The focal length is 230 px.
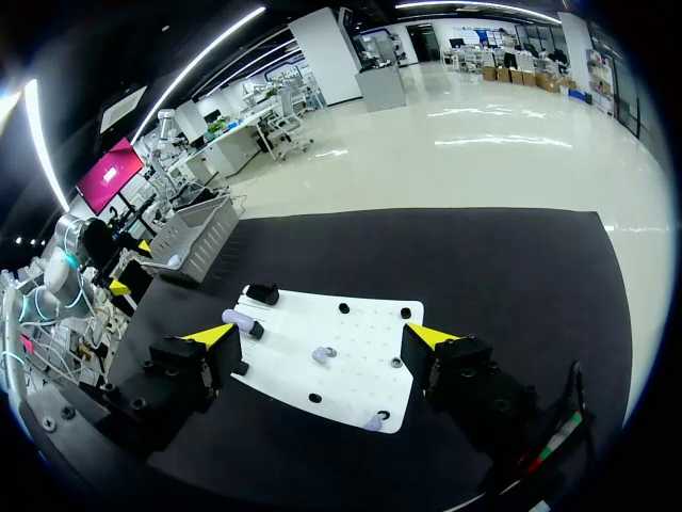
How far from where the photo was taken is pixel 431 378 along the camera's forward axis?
74mm

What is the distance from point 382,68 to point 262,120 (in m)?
2.068

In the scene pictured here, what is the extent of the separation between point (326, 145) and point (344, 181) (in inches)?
44.39

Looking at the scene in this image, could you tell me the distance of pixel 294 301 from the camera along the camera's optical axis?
1.081ft

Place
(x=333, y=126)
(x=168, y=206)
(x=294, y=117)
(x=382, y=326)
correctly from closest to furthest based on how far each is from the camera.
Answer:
(x=382, y=326)
(x=168, y=206)
(x=294, y=117)
(x=333, y=126)

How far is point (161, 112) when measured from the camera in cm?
161.9

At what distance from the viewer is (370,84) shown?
2861 millimetres

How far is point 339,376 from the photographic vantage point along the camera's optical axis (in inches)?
9.12

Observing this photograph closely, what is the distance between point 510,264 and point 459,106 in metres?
3.365

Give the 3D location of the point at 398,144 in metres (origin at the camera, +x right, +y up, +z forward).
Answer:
(0.723, 1.089, 2.091)

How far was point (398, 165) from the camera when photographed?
181.8cm

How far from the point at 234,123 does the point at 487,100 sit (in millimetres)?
4249

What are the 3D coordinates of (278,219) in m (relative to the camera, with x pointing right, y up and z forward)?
(-0.113, 0.068, 0.504)

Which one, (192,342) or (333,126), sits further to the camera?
(333,126)

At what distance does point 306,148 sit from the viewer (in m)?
2.955

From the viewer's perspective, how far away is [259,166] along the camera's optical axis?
319.9cm

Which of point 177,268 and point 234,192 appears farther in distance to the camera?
point 234,192

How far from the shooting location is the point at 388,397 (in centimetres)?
19.5

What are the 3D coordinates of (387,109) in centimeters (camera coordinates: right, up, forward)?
(95.3, 226.5, 306.0)

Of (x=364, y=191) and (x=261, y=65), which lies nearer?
(x=364, y=191)

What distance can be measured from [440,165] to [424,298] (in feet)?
5.639

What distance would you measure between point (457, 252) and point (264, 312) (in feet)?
0.991

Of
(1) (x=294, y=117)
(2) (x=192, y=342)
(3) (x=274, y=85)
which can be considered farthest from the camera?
(3) (x=274, y=85)
